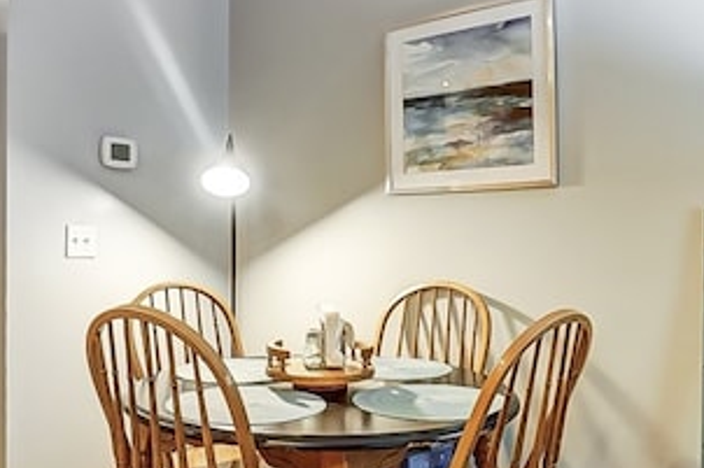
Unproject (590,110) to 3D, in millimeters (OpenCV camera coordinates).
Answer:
(741, -378, 2279)

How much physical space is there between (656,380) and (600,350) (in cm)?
18

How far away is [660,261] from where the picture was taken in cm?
212

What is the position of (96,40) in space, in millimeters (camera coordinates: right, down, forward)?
(-985, -737, 2753)

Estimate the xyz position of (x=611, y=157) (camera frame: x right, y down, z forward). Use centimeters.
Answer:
(79, -23, 223)

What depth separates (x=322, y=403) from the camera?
5.61 feet

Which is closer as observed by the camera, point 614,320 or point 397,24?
point 614,320

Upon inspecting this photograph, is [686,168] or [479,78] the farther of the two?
[479,78]

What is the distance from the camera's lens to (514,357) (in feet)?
4.59

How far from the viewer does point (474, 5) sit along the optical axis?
99.6 inches

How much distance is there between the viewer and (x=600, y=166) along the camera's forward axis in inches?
88.5

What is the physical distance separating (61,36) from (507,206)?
5.64ft

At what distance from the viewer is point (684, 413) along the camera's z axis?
81.0 inches

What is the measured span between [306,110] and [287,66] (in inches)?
8.9

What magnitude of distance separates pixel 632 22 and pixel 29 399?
234cm

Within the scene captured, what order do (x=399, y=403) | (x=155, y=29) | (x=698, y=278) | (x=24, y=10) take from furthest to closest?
(x=155, y=29)
(x=24, y=10)
(x=698, y=278)
(x=399, y=403)

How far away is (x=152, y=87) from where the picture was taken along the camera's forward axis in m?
2.97

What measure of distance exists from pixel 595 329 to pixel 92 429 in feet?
6.12

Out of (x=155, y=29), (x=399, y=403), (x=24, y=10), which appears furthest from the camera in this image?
(x=155, y=29)

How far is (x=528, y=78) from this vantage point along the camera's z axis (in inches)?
94.2

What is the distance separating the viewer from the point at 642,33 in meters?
2.20

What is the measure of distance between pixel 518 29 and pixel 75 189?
1.67 meters

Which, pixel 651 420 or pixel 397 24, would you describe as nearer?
pixel 651 420
